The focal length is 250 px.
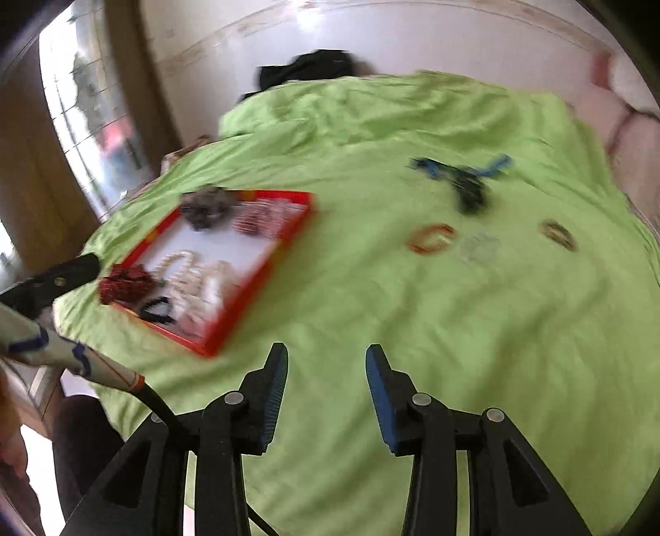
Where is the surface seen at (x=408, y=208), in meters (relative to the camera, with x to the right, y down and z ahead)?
(0.117, -0.108, 0.335)

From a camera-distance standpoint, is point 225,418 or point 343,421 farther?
point 343,421

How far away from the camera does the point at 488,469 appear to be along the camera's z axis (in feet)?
0.148

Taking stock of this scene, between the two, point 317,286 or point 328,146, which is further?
point 328,146

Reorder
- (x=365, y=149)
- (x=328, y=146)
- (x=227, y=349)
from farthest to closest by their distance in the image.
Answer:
(x=328, y=146) → (x=365, y=149) → (x=227, y=349)

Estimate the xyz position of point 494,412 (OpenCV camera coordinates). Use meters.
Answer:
(0.057, 0.043, 0.063)

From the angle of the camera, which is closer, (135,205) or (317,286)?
(317,286)

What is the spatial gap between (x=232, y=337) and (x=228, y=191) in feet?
0.814

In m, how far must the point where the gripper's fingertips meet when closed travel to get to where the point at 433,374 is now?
0.099

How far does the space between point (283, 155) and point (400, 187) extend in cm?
32.8

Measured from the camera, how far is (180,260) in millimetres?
319

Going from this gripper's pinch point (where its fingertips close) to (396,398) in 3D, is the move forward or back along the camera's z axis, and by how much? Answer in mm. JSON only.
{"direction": "back", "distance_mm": 52}

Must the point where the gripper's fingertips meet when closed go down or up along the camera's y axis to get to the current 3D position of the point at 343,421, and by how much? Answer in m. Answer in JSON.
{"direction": "down", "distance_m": 0.062}

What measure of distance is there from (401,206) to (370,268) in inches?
5.24

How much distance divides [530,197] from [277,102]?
2.212ft

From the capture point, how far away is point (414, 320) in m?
0.218

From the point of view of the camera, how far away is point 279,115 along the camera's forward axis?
0.595 metres

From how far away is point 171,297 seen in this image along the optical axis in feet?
0.754

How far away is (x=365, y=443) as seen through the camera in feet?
0.487

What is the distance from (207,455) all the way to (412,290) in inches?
8.96

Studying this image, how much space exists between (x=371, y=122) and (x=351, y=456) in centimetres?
61.5

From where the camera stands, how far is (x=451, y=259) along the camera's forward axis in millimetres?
264

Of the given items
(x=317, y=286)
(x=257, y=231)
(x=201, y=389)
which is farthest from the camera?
(x=257, y=231)

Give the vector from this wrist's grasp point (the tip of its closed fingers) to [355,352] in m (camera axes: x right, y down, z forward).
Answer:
(0.023, 0.019, 0.072)

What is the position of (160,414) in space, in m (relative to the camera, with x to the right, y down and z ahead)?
(-0.048, 0.038, 0.055)

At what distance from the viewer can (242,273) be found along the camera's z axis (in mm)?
284

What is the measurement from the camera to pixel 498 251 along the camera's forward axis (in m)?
0.260
